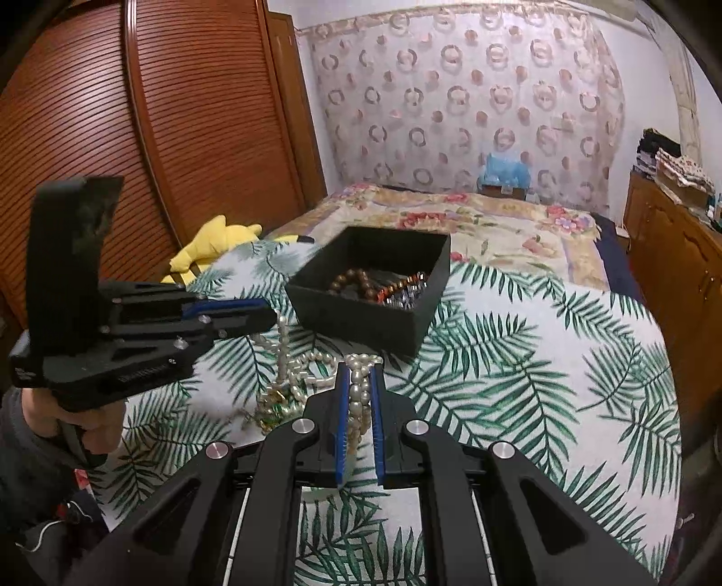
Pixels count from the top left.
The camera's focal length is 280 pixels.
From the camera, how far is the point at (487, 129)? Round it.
Approximately 1.5 m
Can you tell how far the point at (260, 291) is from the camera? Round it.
Approximately 0.4 m
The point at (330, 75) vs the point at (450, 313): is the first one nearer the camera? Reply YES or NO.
NO
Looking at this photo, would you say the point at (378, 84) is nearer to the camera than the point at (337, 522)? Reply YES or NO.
NO
